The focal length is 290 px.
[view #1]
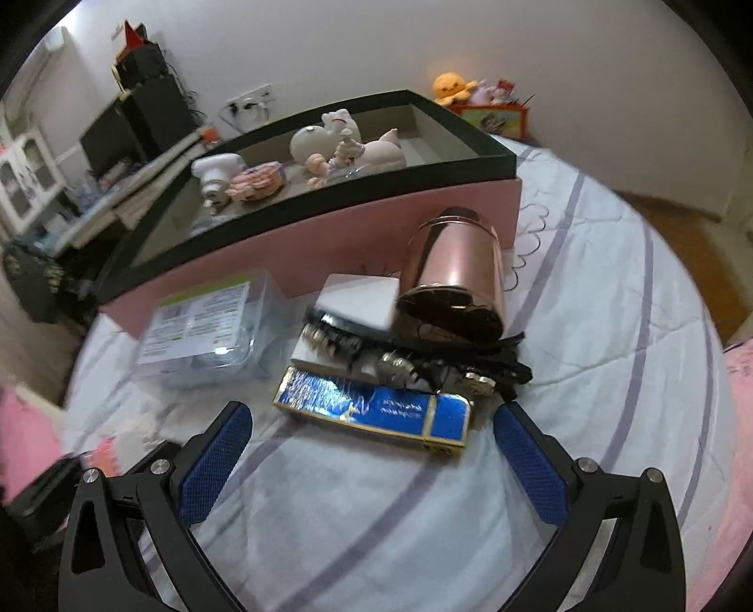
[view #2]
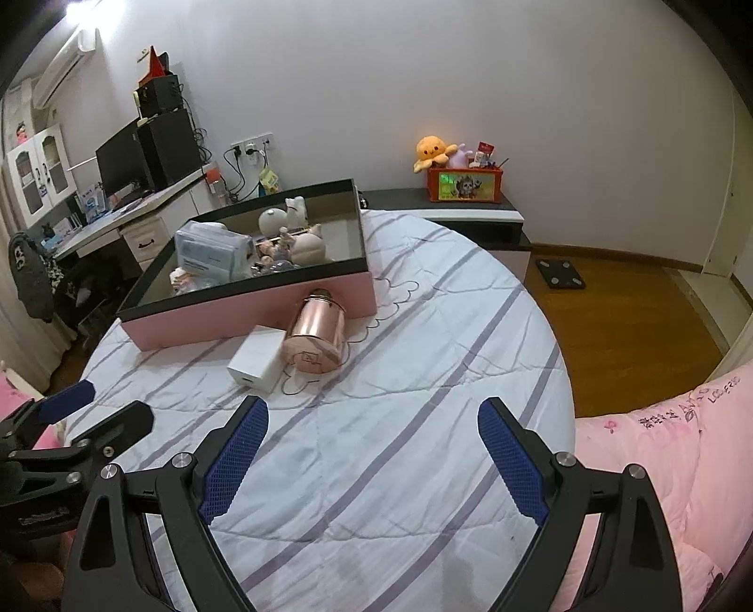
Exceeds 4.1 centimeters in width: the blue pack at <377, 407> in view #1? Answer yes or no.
no
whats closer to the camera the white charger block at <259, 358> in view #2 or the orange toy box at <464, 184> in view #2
Of the white charger block at <259, 358> in view #2 and the orange toy box at <464, 184> in view #2, the one in front from the camera's view is the white charger block.
